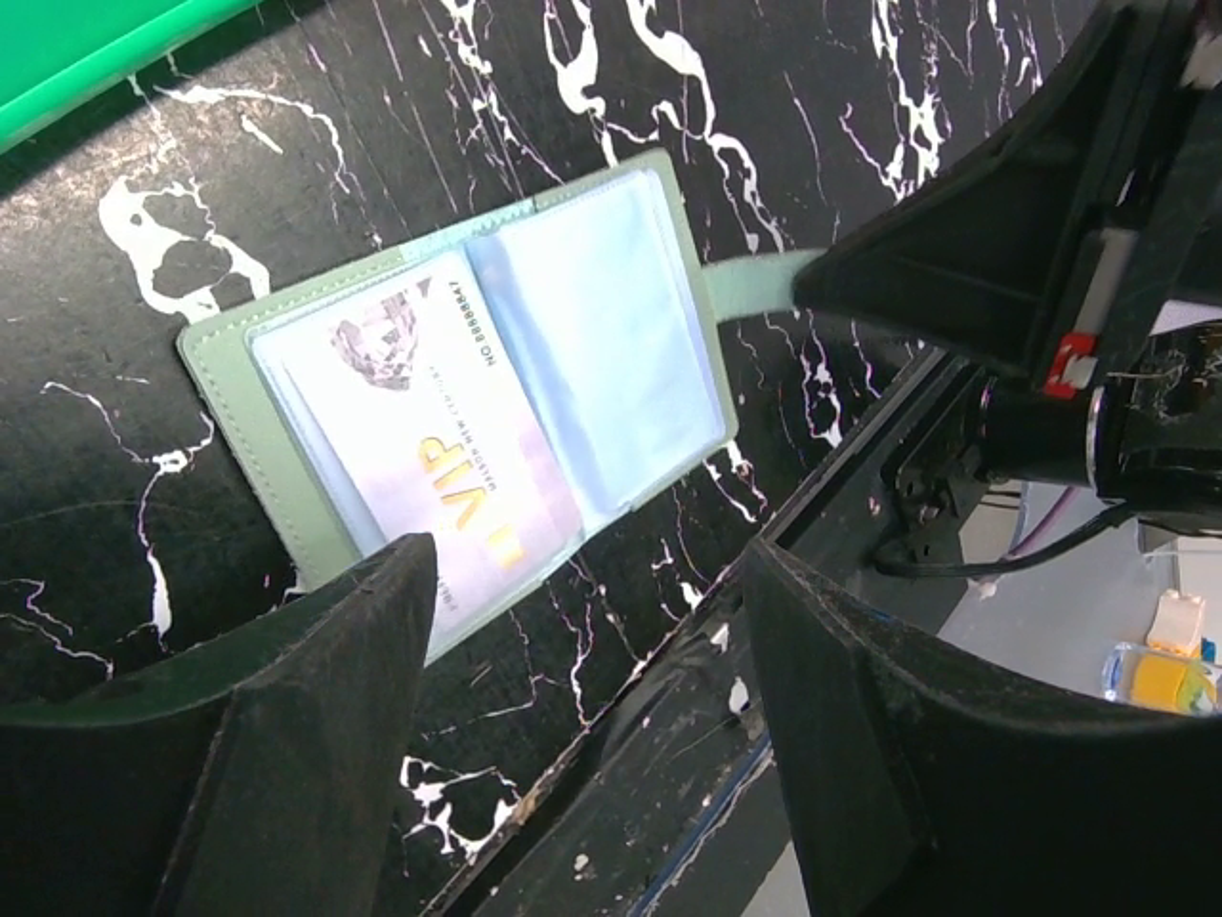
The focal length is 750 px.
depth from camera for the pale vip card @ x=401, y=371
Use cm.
19.1cm

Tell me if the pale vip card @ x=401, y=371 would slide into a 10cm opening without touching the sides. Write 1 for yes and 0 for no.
1

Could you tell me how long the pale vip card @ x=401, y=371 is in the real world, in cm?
9.0cm

